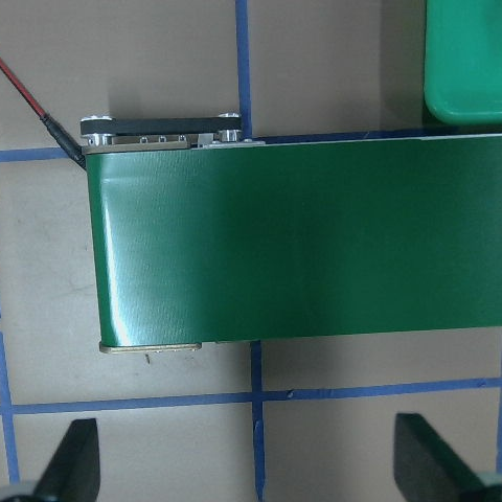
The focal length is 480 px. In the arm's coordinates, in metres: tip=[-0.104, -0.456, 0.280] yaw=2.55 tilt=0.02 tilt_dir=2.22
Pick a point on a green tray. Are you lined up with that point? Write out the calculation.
Green tray: pixel (479, 41)
Where the gripper would land: (217, 294)
Offset right in the picture ≈ 0.228 m
Offset up in the picture ≈ 0.202 m
Picture right, in the arm's axes = (cos(yaw), sin(yaw)) = (cos(2.55), sin(2.55)) = (-0.830, 0.558)
Picture up, in the arm's axes = (-sin(yaw), cos(yaw)) = (-0.558, -0.830)
Move = offset right × picture right + offset up × picture up = 0.228 × (-0.830, 0.558) + 0.202 × (-0.558, -0.830) = (-0.302, -0.040) m
Goal = tip + move = (-0.104, -0.456) + (-0.302, -0.040) = (-0.406, -0.496) m
Distance to move = √((-0.302)² + (-0.040)²) = 0.305 m
Lined up (within 0.02 m)? 0.305 ≥ 0.02, so no
